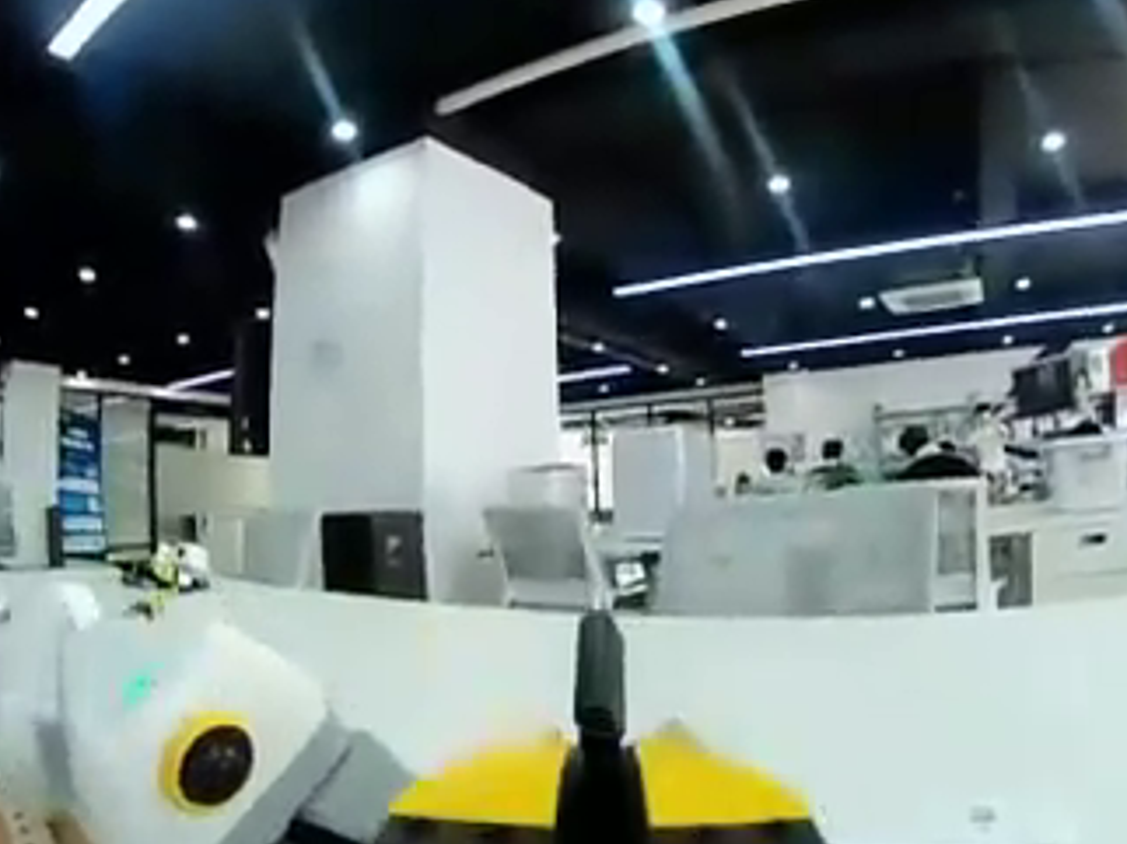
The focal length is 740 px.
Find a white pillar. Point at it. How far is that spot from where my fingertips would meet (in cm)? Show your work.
Where the fingertips would meet: at (654, 690), depth ≈ 12.8 cm
White pillar: at (418, 386), depth ≈ 298.7 cm
Forward = object depth - fingertip depth = 298.7 - 12.8 = 285.9 cm
Right of the fingertips ≈ -73.0 cm
Down from the fingertips ≈ -6.2 cm
Straight-line distance = √(forward² + right² + down²) = √(285.9² + (-73.0)² + (-6.2)²) = 295.1 cm
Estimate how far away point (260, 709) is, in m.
0.146
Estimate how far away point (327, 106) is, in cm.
338.6
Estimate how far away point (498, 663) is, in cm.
74.6
